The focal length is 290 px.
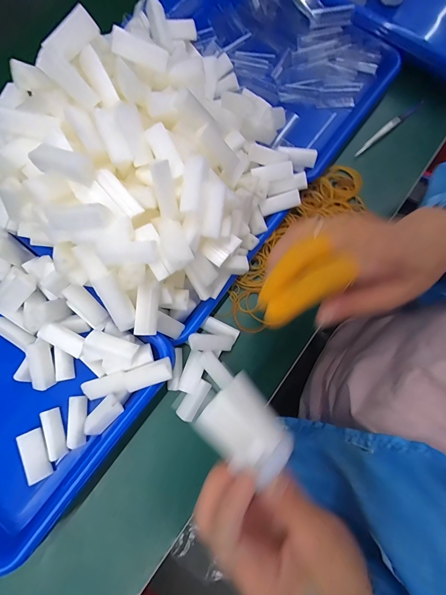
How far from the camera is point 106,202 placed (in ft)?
0.75

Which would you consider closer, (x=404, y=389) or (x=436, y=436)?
(x=436, y=436)

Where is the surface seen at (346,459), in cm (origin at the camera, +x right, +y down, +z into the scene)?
(11.3, 14.8, 26.3)

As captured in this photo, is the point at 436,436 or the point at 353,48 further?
the point at 353,48

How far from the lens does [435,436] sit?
0.22 metres

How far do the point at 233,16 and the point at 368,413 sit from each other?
54.3 cm

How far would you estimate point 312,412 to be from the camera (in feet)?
1.34

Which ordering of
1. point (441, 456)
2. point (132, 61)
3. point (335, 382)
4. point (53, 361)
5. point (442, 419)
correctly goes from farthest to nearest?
point (335, 382) > point (53, 361) > point (132, 61) > point (442, 419) > point (441, 456)

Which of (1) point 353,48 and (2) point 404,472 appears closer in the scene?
(2) point 404,472

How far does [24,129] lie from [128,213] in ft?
0.36

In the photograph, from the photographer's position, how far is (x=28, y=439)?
27.5cm

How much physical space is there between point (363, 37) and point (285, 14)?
0.12m

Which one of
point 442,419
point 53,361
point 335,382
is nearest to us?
point 442,419

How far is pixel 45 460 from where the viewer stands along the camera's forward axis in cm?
27.4

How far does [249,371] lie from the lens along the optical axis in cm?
32.8

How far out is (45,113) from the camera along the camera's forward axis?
0.25m

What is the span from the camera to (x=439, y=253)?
0.22 m

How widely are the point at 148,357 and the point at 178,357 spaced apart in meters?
0.06

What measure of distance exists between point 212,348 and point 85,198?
18.3 centimetres

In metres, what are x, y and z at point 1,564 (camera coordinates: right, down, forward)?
(-0.191, 0.231, 0.248)

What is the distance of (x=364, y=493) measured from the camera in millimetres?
239

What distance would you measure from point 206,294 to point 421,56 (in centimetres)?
45.0

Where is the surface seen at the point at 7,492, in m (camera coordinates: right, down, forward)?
(-0.217, 0.197, 0.289)
